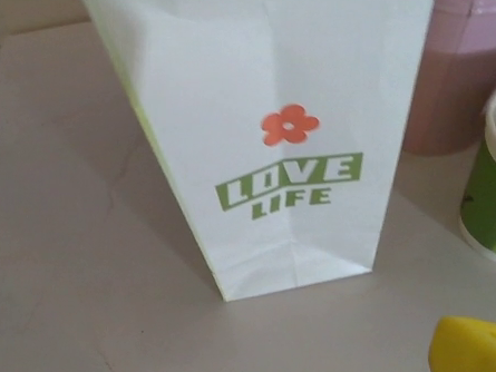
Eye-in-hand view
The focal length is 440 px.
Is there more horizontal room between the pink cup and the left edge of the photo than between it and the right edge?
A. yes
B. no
A. yes
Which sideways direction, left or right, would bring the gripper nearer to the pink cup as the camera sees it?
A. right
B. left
A. right
